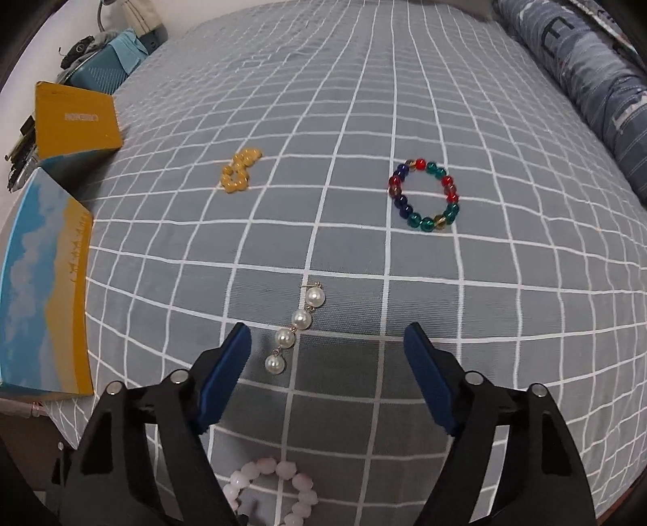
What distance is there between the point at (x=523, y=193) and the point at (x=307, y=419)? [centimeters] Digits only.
25.2
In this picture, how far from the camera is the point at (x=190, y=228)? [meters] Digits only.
0.184
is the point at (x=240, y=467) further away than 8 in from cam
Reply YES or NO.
NO
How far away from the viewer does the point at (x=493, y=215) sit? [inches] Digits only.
6.5
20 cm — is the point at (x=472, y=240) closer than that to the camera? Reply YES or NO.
YES
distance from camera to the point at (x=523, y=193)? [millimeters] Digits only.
173
